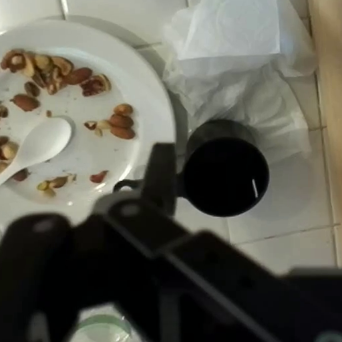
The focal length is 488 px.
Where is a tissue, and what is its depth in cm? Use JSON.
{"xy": [242, 18], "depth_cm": 39.6}
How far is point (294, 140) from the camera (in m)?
0.486
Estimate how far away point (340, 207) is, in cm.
48.6
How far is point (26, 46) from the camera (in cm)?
42.1
